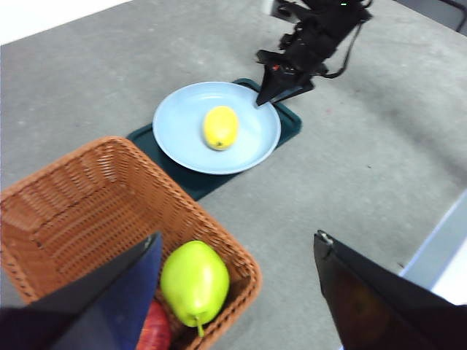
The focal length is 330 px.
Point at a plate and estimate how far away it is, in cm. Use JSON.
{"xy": [179, 116], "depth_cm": 55.4}
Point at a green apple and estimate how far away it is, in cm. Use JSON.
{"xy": [195, 273], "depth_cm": 33.0}
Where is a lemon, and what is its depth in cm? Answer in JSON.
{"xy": [221, 119], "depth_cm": 49.6}
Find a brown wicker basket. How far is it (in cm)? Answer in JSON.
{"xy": [76, 213], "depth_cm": 44.2}
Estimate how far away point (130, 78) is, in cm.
62.2
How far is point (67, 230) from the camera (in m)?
0.428
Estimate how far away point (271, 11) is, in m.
0.506
